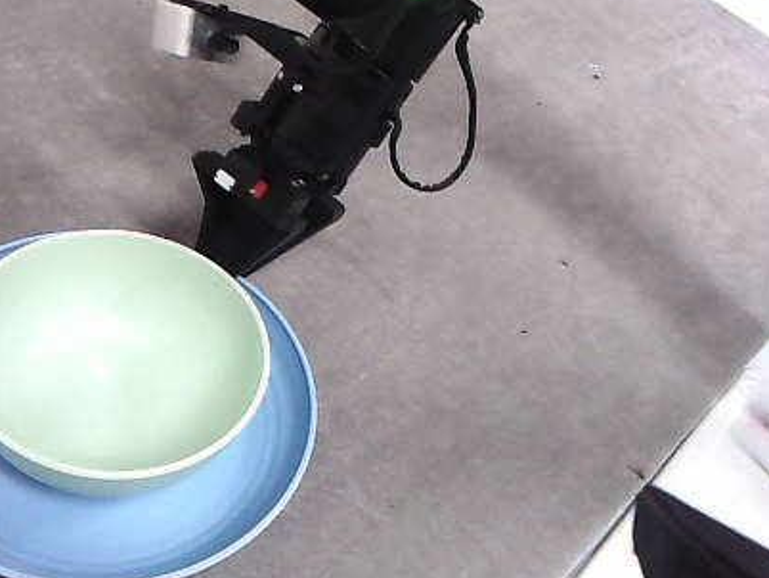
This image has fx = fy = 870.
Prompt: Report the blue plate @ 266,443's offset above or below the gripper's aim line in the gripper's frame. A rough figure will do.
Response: down: 14 centimeters

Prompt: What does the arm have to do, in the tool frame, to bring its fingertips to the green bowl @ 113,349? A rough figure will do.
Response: left: 11 centimeters / down: 11 centimeters / forward: 31 centimeters

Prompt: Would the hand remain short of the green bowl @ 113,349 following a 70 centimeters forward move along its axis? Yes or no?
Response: no

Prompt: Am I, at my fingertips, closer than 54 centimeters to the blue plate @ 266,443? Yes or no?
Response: yes

